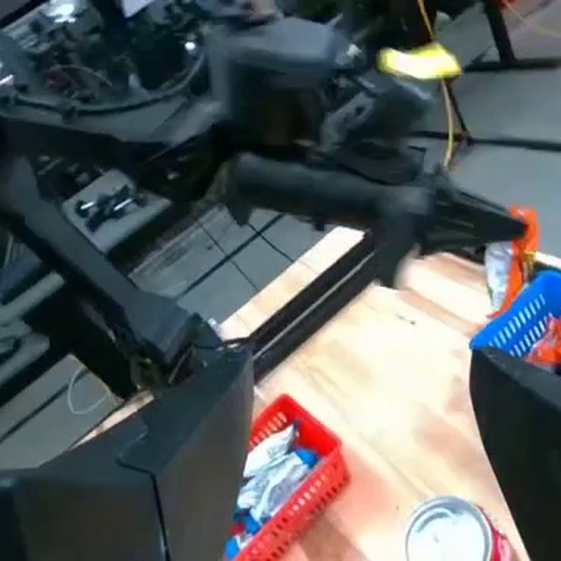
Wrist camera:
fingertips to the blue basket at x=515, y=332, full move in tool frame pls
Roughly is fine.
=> Move the gripper 17 cm to the right, 16 cm down and 34 cm forward.
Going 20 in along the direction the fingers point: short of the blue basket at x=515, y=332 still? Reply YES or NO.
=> NO
